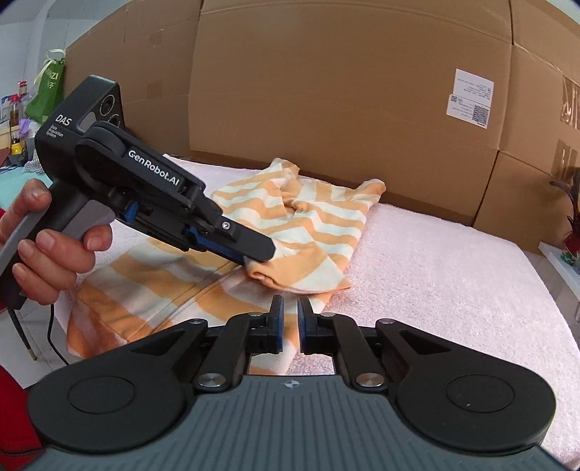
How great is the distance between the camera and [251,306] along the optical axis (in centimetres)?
18.0

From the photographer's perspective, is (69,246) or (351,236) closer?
(69,246)

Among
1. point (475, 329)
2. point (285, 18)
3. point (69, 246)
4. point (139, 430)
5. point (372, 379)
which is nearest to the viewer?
point (139, 430)

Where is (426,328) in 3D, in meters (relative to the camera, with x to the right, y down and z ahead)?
(0.106, 0.073, 0.191)

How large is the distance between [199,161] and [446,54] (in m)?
0.586

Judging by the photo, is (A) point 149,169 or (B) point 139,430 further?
(A) point 149,169

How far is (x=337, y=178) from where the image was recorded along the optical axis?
0.508 meters

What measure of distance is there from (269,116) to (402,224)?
0.330 metres

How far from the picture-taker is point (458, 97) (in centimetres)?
34.0

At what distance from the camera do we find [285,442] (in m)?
0.040

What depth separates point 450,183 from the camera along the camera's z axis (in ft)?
1.357

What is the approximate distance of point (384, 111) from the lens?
0.408m

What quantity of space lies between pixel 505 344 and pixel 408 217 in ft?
0.878

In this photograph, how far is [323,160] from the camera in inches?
19.71

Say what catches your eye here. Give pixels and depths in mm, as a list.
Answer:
- pale pink towel (453, 275): 265 mm

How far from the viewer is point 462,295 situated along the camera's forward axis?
232mm

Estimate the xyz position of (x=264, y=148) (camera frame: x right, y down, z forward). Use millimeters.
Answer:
(-63, -187, 540)

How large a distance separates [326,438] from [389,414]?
1.5 centimetres
